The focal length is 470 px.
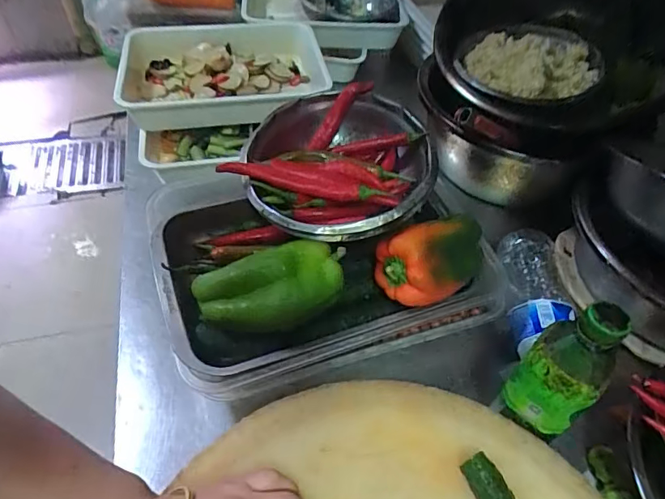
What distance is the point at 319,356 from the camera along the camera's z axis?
0.43m

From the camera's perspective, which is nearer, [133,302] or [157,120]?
[133,302]

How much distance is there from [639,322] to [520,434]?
0.745 feet

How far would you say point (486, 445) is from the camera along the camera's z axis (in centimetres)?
40.6

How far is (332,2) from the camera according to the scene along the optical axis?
943 millimetres

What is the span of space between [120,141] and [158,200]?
156.6cm

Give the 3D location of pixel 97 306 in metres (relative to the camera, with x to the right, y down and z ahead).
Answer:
(-0.749, 0.182, 1.499)

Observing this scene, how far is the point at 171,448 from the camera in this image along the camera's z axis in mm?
456

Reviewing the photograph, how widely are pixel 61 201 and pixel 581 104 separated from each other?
175.3cm

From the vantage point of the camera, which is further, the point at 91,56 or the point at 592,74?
the point at 91,56

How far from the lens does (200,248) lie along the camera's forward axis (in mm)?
526

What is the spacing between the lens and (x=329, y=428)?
16.23 inches

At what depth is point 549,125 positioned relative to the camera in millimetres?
603

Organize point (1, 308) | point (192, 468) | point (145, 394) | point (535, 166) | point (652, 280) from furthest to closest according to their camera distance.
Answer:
point (1, 308)
point (535, 166)
point (652, 280)
point (145, 394)
point (192, 468)

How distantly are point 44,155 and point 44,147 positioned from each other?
0.04 meters

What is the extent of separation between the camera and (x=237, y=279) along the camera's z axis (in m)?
0.43

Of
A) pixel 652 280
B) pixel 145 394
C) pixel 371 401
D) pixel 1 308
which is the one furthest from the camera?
pixel 1 308

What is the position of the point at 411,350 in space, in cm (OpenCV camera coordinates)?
(8.9, 11.4, 53.1)

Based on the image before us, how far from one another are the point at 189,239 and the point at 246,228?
65mm

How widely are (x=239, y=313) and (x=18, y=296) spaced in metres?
1.43

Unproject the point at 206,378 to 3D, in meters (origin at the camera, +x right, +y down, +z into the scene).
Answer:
(-0.111, 0.115, 0.417)

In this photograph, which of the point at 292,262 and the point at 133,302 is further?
the point at 133,302

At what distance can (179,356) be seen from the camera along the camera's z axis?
42.3 centimetres
